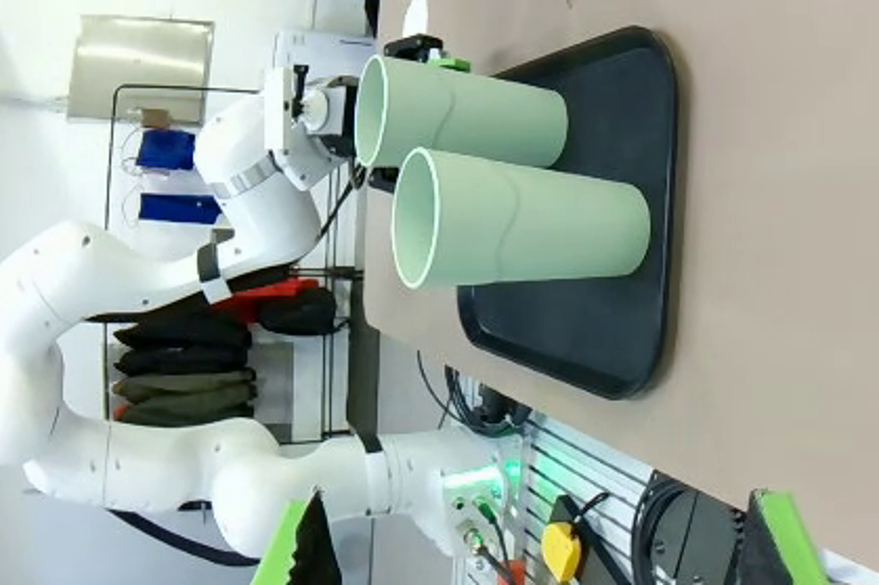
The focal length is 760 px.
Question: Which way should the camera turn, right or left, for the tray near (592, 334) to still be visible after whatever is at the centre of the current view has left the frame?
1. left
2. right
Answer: 2. right

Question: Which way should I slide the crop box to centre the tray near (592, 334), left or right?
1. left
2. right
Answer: 2. right

